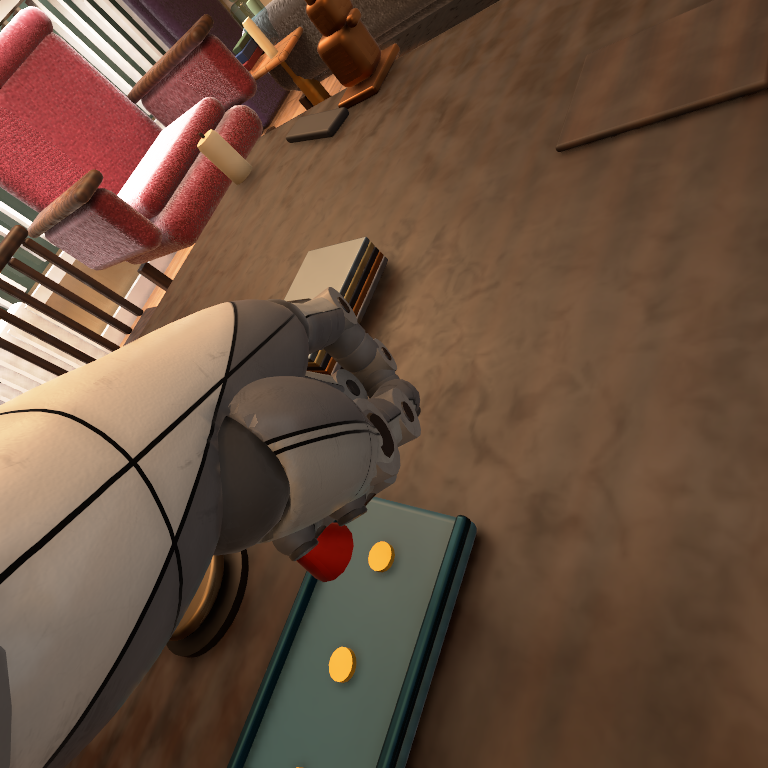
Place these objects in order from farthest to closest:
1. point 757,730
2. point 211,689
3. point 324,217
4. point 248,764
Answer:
point 324,217 > point 211,689 > point 248,764 > point 757,730

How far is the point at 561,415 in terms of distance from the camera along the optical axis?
0.342m

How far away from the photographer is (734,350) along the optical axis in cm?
29.4

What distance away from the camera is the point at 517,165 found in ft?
1.667

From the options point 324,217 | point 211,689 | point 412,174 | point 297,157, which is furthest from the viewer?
point 297,157

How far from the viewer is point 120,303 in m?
2.103

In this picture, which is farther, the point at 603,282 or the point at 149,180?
the point at 149,180

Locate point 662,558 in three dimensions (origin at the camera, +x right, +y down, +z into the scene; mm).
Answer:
(142, 89, 265)

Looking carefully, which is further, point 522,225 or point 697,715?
point 522,225

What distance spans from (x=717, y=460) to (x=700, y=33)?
37.3 cm

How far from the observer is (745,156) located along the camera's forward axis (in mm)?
352

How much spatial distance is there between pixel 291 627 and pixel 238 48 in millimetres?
3290

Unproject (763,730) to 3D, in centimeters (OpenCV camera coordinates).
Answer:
(15.5, 14.2, 21.2)

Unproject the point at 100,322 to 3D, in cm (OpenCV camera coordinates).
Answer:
(-206.9, -44.9, 379.5)

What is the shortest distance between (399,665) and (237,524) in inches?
10.73

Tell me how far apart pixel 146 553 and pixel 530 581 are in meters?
0.280

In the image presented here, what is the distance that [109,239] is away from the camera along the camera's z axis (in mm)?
2474

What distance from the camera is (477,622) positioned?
12.14 inches

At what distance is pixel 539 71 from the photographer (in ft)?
1.863

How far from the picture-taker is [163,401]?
0.077 meters

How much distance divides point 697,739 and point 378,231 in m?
0.532

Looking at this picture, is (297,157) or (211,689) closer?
(211,689)

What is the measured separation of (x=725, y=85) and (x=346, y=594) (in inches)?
18.12
